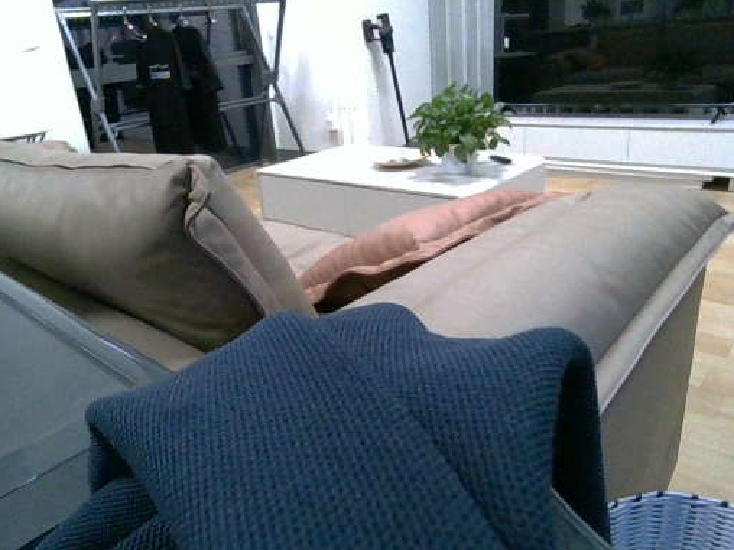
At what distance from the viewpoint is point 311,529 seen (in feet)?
0.200

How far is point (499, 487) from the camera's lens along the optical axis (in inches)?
2.41

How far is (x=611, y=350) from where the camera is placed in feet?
2.084

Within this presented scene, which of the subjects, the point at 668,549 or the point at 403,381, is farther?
the point at 668,549

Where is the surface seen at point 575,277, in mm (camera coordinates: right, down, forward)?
(239, 3, 677)

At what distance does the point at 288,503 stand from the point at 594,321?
63.2 centimetres

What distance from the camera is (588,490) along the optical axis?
91 mm

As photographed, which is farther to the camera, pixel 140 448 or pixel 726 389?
pixel 726 389

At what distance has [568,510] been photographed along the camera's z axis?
0.220ft

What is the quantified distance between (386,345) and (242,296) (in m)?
0.546

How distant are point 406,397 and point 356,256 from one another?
2.940ft

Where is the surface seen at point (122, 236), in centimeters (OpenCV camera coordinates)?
(-25.4, -4.1, 58.3)

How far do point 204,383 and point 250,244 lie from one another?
54.5 cm

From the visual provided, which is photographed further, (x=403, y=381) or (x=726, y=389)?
(x=726, y=389)

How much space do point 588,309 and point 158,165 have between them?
1.581 feet

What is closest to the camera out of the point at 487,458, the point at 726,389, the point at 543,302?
the point at 487,458

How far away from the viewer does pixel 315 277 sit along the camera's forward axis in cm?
99.7

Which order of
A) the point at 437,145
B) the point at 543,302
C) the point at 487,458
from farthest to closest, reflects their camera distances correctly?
1. the point at 437,145
2. the point at 543,302
3. the point at 487,458

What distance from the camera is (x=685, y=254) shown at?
0.832 meters

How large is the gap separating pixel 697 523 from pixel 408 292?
0.426 meters

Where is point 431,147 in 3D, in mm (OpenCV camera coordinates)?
(237, -474, 2175)

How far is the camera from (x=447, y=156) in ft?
7.159

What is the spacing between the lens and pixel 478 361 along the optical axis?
7.3 centimetres
